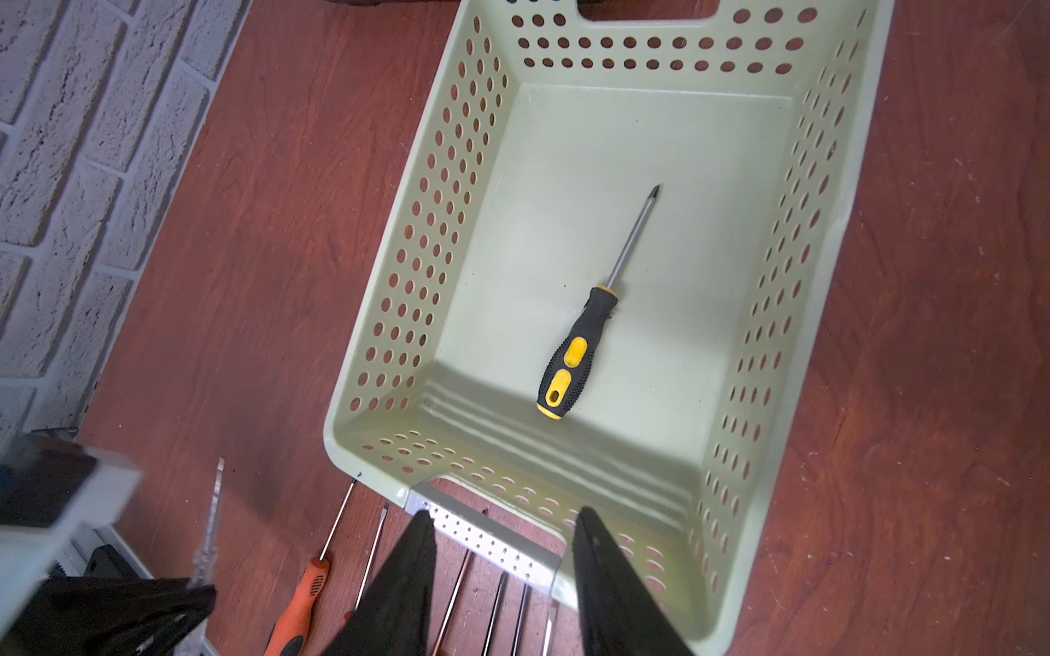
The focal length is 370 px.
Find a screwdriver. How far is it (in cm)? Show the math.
Position in the image: (566, 372)
Edges: (547, 415), (655, 186)
Size in pixels = √((655 − 547)² + (415 − 186)²) = 253 px
Actual size ≈ 15.8 cm
Distance = focal length × actual size ÷ size in pixels = 370 × 15.8 ÷ 253 = 23.1 cm
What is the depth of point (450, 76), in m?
0.225
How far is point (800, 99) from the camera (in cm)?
22.0
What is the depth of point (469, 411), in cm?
27.0
